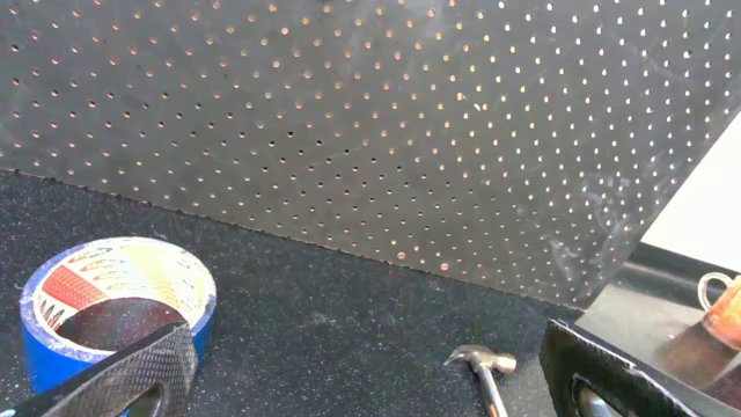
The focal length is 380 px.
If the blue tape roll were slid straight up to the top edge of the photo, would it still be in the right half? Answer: No.
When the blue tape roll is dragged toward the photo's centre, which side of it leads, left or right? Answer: Right.
